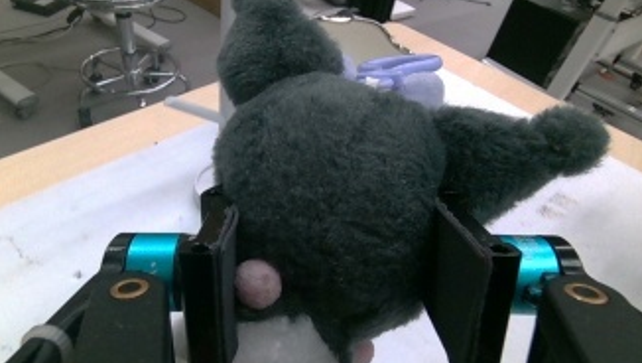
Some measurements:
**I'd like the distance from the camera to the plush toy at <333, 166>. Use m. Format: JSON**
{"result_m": 0.080}

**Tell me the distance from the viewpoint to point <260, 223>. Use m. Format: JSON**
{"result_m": 0.082}

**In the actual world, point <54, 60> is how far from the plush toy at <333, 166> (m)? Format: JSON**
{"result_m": 1.873}

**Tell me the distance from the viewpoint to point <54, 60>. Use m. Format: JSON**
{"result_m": 1.575}

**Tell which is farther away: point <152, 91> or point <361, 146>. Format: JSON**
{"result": "point <152, 91>"}

